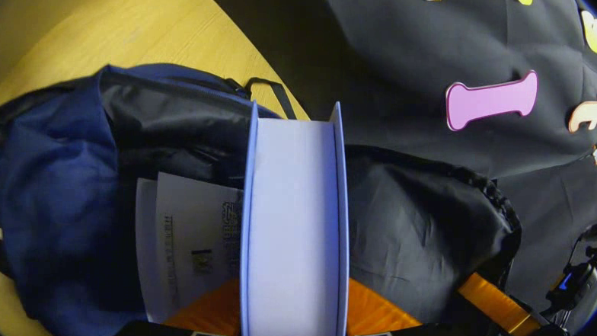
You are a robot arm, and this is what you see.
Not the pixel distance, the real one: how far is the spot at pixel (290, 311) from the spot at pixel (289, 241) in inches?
1.4

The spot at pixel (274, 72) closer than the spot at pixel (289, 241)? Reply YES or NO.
NO

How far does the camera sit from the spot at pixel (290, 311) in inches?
3.3

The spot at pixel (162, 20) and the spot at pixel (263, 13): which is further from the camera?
spot at pixel (263, 13)

